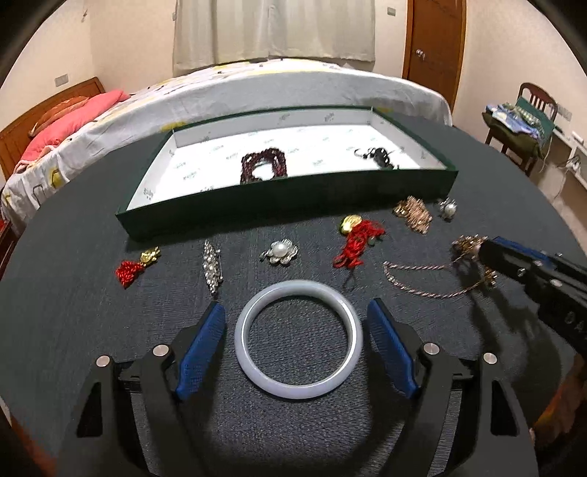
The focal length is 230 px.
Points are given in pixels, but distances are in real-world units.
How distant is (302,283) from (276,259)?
2.8 centimetres

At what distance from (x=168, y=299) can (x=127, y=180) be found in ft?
0.829

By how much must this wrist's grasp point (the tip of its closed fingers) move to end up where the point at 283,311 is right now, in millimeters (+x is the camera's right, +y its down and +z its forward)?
(-8, 4, -1)

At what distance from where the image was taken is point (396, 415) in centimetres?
8.5

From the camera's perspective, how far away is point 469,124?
1.695 meters

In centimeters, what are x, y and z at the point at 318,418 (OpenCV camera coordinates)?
(1.1, 8.7, 8.8)

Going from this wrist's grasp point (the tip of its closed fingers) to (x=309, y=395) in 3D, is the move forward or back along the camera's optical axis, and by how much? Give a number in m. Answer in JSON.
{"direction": "back", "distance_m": 0.039}

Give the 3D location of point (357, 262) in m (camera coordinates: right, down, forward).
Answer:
(0.038, 0.010, 0.136)

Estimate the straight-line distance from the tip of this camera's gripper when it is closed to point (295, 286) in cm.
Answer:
1.1

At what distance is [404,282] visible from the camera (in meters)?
0.140

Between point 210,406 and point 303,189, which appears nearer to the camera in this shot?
point 210,406

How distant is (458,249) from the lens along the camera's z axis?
0.155 meters

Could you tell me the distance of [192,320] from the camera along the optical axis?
125 millimetres

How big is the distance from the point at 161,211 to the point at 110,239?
0.094 metres

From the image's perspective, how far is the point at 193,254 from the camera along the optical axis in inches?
6.29

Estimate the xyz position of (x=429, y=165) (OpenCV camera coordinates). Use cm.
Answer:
(16.0, -9.7, 22.5)

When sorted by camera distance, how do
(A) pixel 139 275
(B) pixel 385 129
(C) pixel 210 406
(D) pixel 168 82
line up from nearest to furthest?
(C) pixel 210 406, (A) pixel 139 275, (B) pixel 385 129, (D) pixel 168 82

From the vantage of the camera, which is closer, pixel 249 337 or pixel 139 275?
pixel 249 337

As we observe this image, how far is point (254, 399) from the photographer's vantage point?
0.313ft

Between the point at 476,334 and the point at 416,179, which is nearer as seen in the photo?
the point at 476,334

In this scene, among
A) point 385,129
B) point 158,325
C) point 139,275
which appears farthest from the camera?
point 385,129

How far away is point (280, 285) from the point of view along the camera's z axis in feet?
0.433

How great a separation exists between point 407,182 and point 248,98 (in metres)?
0.475

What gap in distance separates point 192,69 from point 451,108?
8.866 ft

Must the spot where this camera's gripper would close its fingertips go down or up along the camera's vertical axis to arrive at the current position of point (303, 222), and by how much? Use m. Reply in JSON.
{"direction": "up", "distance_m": 0.053}

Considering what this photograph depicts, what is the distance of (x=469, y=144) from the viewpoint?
36.2 centimetres

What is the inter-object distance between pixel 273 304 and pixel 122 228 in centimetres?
18.5
